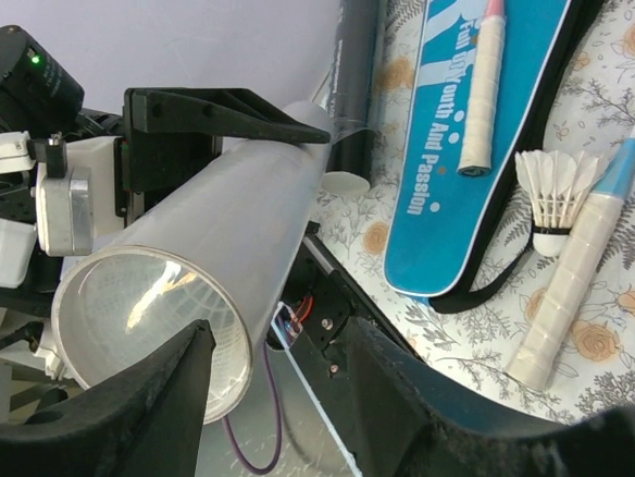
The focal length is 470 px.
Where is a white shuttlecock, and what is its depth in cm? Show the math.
Pixel: (559, 176)
Opposite edges: (560, 153), (560, 252)
Apparent size = 252 − 153 = 99 px
Real size ≈ 7.9 cm
Depth = focal length × real size / apparent size = 470 × 7.9 / 99 = 37.5 cm
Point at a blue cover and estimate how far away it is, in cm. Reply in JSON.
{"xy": [440, 209], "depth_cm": 47.9}
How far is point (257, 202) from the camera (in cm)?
19.1
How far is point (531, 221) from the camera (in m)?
0.395
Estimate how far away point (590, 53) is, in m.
0.411
